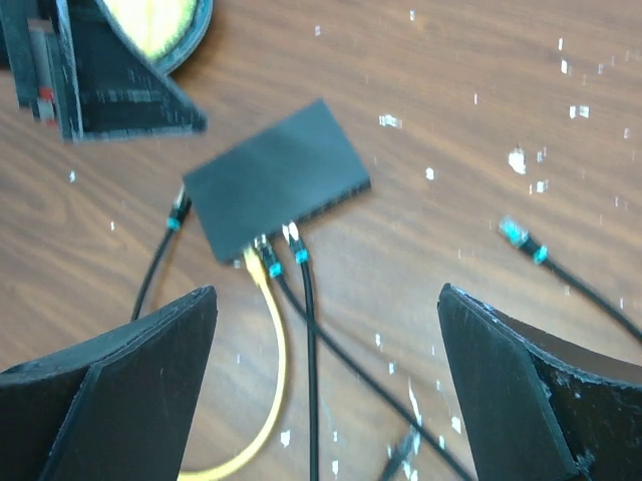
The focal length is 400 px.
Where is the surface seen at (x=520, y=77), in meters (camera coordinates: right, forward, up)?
(0.186, 0.380, 0.165)

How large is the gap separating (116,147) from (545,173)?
45.0 centimetres

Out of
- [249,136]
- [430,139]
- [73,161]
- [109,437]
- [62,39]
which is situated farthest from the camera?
[73,161]

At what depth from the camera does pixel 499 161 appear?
0.362m

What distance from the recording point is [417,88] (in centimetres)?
39.7

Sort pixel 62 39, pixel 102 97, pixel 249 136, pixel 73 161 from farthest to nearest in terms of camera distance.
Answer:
pixel 73 161 > pixel 249 136 > pixel 102 97 > pixel 62 39

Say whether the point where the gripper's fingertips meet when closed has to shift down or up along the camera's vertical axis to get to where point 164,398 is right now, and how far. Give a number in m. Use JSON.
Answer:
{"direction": "down", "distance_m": 0.022}

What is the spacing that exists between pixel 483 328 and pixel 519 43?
391 millimetres

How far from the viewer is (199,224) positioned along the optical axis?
40.1cm

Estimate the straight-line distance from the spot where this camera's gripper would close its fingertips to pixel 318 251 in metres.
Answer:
0.222

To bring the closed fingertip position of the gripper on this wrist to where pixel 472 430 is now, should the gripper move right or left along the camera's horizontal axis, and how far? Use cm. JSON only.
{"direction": "right", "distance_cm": 4.2}

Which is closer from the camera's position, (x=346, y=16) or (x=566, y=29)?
(x=566, y=29)

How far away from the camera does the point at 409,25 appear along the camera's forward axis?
417 millimetres

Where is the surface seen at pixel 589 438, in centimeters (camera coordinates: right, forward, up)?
(4.2, 6.2, -3.1)

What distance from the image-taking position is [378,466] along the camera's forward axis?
31.6cm

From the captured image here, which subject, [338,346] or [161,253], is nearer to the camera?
[338,346]

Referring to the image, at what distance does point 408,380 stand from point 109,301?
0.303 metres

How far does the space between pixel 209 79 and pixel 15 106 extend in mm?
265

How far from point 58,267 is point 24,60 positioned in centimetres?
27.8

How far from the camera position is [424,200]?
365 millimetres

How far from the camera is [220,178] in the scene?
381mm

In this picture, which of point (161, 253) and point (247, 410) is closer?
point (247, 410)

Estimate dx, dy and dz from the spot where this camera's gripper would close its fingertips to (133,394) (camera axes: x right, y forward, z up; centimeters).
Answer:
(-4.2, -6.2, -1.5)

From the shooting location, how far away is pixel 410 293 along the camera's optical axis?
0.346 metres

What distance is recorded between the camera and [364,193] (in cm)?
37.7

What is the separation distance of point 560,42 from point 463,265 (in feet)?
0.804

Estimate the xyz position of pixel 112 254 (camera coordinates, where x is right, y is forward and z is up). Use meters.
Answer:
(-0.227, 0.412, -0.008)
